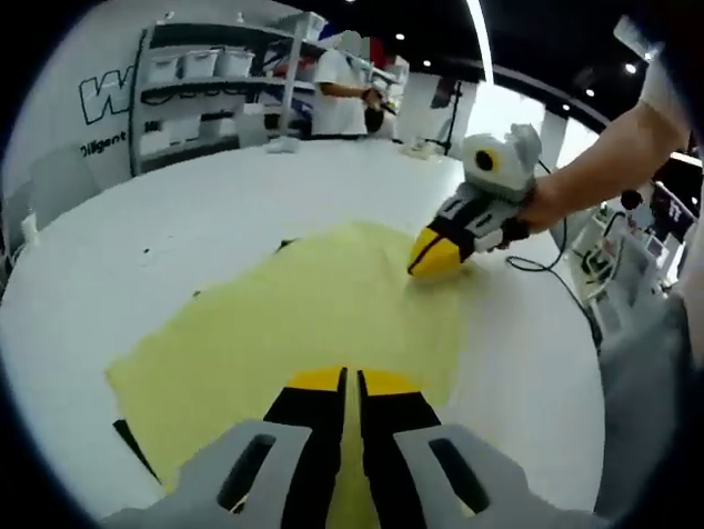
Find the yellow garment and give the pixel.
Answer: (297, 319)
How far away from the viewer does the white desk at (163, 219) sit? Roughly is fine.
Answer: 29 centimetres.
